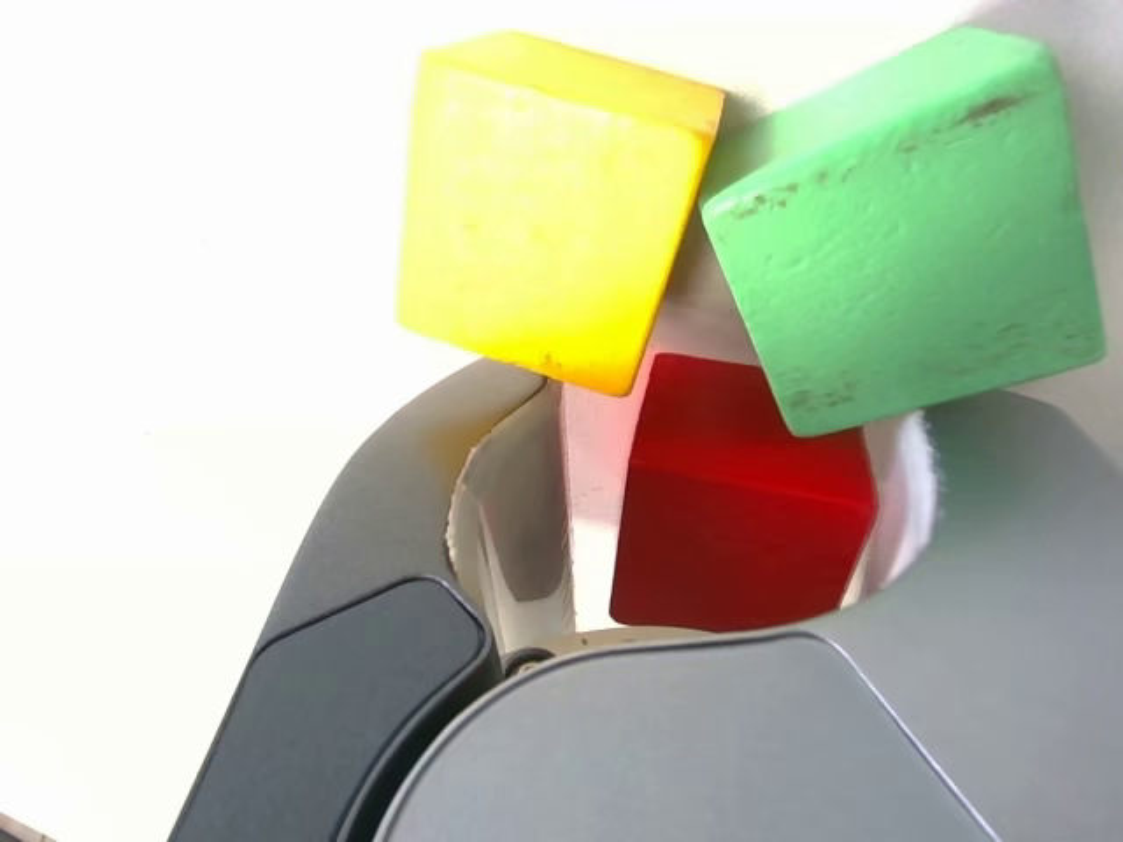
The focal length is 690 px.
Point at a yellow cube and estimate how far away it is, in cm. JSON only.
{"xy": [558, 156], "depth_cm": 8.8}
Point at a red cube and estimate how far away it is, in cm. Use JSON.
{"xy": [746, 521], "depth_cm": 10.7}
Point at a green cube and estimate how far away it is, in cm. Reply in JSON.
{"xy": [895, 220], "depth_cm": 7.9}
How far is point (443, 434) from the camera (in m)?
0.093
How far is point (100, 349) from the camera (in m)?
0.185
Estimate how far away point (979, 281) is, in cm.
8.0
